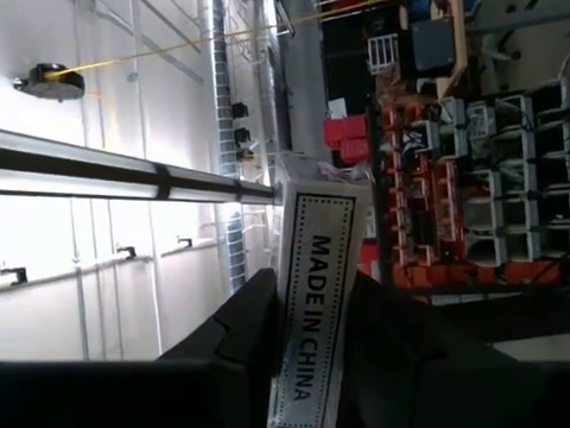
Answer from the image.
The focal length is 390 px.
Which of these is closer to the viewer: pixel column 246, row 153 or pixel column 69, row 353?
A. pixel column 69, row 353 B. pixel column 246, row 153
A. pixel column 69, row 353
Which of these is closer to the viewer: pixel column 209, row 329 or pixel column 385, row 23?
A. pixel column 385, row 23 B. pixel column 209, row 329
B. pixel column 209, row 329
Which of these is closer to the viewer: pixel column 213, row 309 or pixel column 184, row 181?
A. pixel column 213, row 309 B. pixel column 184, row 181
B. pixel column 184, row 181
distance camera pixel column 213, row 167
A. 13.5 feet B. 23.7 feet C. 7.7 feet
A. 13.5 feet
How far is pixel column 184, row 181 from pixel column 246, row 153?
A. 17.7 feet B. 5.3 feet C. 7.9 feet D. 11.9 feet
C. 7.9 feet
